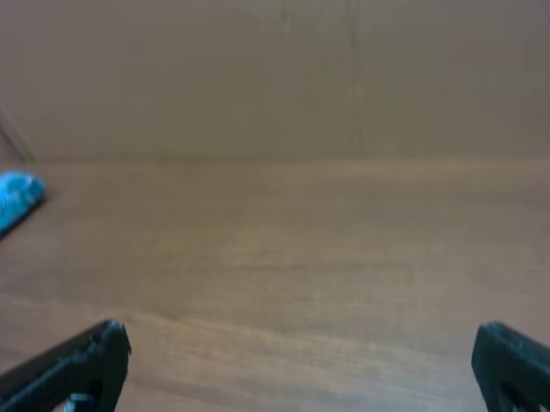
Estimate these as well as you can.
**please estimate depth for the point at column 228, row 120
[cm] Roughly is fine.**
70 centimetres

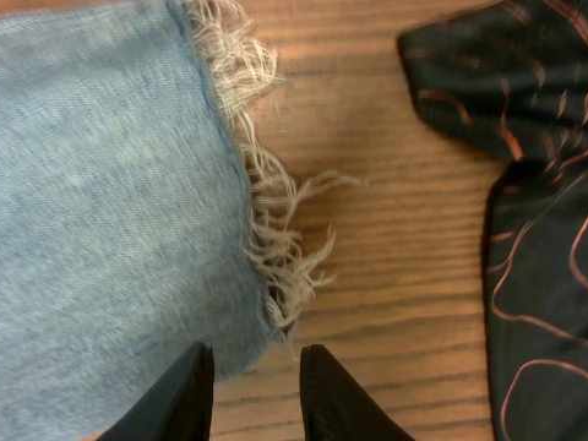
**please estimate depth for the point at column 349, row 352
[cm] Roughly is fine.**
15 centimetres

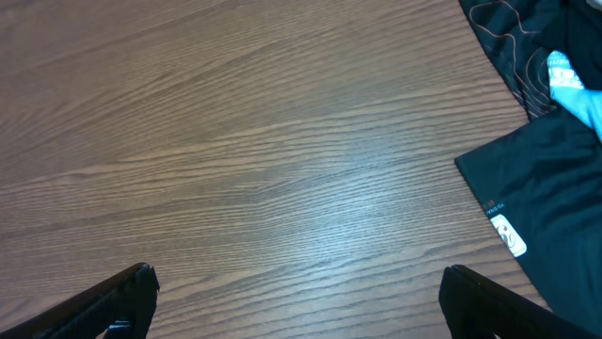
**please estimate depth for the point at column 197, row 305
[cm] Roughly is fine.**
33 centimetres

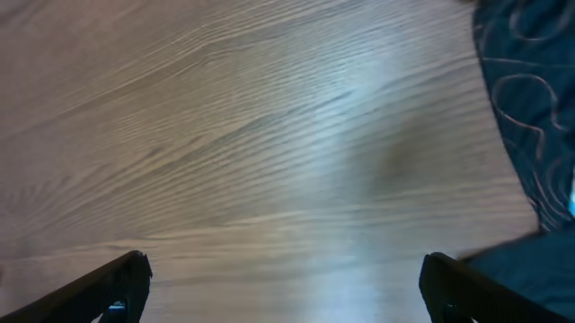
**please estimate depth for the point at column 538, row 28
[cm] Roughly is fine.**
25 centimetres

